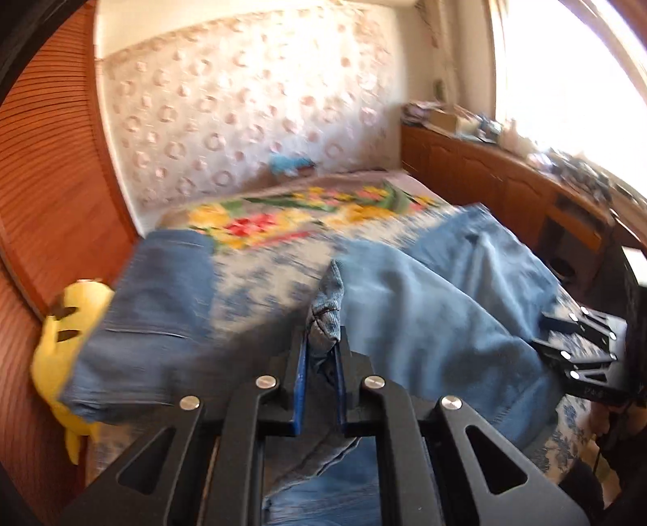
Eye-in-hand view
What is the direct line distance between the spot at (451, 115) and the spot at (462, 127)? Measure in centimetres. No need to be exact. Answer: 12 centimetres
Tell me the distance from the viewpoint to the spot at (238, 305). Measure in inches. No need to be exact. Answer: 12 inches
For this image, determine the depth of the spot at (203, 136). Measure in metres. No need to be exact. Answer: 1.57 metres
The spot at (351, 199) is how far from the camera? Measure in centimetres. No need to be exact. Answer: 117 centimetres
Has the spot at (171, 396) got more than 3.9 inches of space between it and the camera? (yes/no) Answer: yes
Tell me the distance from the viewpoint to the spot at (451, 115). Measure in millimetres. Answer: 1383 millimetres
